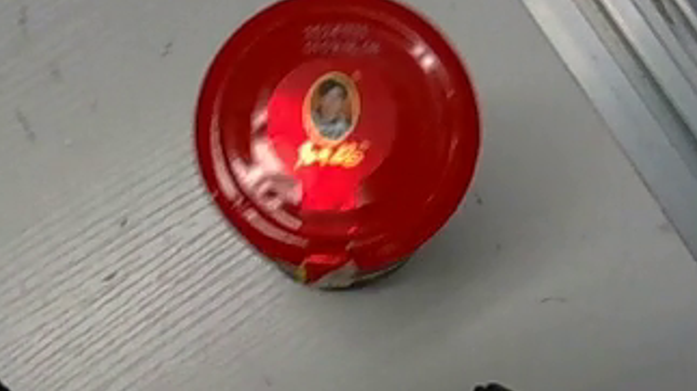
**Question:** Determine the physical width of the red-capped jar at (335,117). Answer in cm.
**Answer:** 6.4 centimetres

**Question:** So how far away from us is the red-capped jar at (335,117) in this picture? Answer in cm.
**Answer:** 19.0 centimetres

